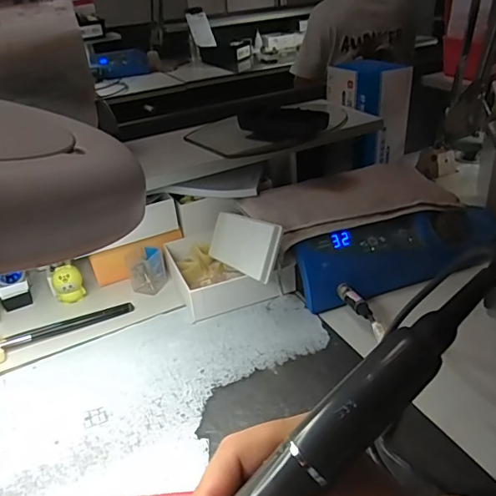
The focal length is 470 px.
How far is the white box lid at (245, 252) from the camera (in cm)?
53.5
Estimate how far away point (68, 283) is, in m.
0.55
